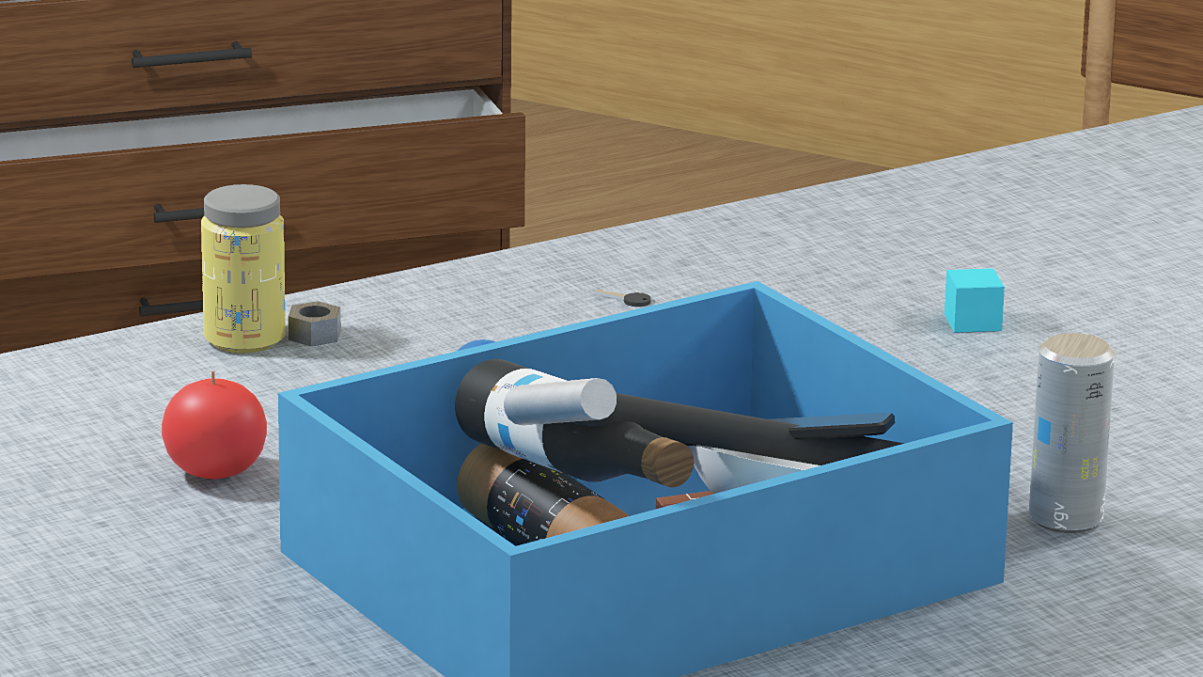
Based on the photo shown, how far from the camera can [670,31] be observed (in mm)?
6073

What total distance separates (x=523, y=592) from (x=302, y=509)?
0.272 meters

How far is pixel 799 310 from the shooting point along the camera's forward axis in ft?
9.729

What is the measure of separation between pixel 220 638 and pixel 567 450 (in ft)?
0.858

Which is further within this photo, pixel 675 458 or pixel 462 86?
pixel 462 86

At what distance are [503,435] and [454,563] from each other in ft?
0.601

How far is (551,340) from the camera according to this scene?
9.571 ft

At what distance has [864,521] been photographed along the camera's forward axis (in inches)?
107.91

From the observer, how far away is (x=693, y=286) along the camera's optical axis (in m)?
3.328

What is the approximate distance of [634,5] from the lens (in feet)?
19.965

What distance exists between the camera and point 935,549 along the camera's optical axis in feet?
9.141

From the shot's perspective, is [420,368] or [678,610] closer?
[678,610]

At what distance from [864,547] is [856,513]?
2.8 cm

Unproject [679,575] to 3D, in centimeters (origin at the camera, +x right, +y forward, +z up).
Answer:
(5.1, 266.7, -15.3)

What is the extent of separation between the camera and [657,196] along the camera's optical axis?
5.856 metres

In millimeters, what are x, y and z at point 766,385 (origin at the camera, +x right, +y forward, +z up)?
(121, 3017, -35)

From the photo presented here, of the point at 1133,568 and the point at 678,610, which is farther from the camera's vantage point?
the point at 1133,568
